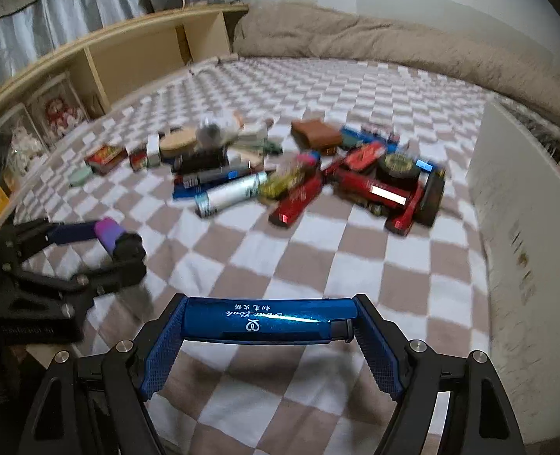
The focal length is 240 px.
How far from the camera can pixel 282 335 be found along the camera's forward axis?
3.84 inches

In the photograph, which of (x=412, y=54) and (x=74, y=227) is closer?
(x=74, y=227)

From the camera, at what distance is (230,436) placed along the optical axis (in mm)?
98

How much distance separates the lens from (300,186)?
9.58 inches

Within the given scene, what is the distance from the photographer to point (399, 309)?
0.466 ft

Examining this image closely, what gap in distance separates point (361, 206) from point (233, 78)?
664 mm

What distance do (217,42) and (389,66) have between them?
791 millimetres

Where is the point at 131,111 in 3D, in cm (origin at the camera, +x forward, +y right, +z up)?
(55.1, -43.1, 34.5)

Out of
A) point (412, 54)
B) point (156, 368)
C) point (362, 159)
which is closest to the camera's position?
point (156, 368)

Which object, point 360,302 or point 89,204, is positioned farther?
point 89,204

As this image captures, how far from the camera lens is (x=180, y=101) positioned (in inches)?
21.48

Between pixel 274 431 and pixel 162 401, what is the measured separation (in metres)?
0.074

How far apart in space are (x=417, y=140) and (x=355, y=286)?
0.260m

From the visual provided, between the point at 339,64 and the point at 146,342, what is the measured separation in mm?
946

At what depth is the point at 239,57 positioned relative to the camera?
2.943 ft

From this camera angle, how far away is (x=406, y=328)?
0.431 feet

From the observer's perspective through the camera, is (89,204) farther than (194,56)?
No

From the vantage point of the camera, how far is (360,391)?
0.108m

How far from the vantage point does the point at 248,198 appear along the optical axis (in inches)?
9.65

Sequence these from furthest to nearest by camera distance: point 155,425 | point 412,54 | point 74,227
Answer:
point 412,54 → point 74,227 → point 155,425

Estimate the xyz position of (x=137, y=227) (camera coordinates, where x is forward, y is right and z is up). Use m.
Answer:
(0.227, -0.153, 0.001)

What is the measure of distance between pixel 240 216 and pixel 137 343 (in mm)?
168

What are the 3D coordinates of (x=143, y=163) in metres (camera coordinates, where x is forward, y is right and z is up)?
(0.316, -0.207, 0.099)
